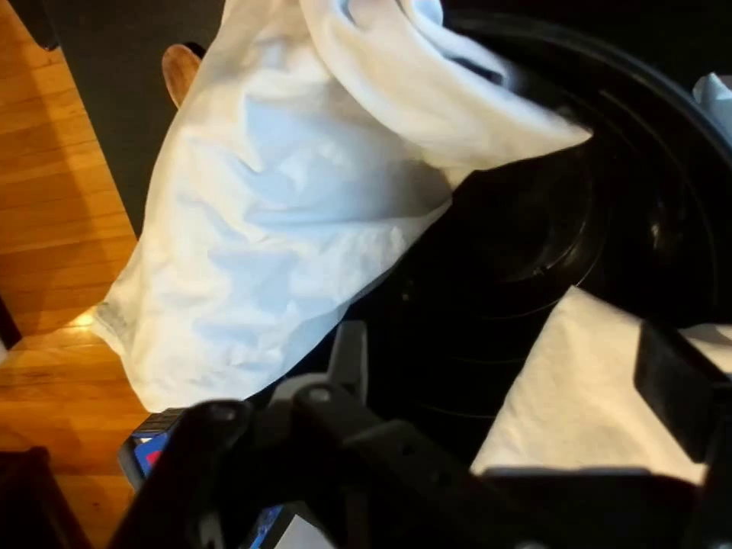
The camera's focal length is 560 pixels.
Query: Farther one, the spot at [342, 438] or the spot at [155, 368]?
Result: the spot at [155, 368]
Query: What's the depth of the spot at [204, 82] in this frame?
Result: 0.236 m
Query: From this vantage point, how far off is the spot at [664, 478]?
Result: 0.093 m
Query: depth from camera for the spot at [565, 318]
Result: 0.288 m
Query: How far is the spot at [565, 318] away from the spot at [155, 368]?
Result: 0.211 m
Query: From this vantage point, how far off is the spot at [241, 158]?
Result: 0.237 m
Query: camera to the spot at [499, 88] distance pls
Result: 0.216 m
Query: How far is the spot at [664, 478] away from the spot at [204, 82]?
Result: 0.217 m
